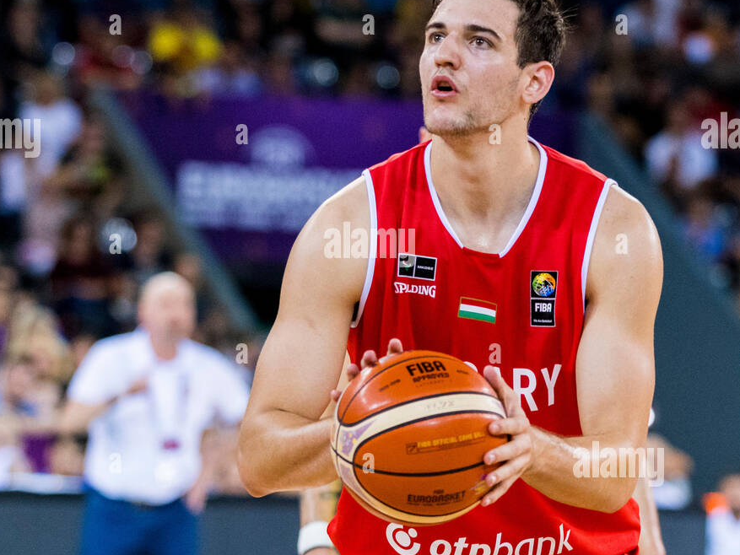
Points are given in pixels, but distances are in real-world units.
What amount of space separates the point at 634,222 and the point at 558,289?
0.94 feet

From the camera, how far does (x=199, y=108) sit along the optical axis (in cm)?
1047

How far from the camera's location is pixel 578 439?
335 cm

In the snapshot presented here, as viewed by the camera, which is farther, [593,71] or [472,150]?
[593,71]

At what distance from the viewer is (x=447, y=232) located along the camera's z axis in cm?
369

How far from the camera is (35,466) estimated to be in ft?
26.2

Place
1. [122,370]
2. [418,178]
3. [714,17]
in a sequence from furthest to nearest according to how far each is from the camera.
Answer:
[714,17]
[122,370]
[418,178]

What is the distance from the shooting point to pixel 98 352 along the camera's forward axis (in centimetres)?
705

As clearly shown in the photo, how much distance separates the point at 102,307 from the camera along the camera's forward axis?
948 centimetres

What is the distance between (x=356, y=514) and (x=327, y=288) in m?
0.65

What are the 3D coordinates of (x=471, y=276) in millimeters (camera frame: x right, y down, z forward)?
(266, -3, 3645)

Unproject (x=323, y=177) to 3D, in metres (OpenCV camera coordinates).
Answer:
(-0.36, -0.77, 10.63)

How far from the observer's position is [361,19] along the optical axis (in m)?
12.6

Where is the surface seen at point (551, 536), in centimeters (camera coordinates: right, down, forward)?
(48, 68, 366)

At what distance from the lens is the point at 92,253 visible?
965 centimetres

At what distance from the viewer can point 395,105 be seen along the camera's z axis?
10.7 meters

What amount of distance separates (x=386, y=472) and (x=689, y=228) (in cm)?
915

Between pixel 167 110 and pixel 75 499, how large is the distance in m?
4.20

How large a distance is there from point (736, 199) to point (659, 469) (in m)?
5.05

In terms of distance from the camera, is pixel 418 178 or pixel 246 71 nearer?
pixel 418 178

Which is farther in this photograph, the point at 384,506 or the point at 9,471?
the point at 9,471

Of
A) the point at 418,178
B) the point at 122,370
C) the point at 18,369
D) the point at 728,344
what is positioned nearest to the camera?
the point at 418,178

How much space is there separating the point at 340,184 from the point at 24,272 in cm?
247
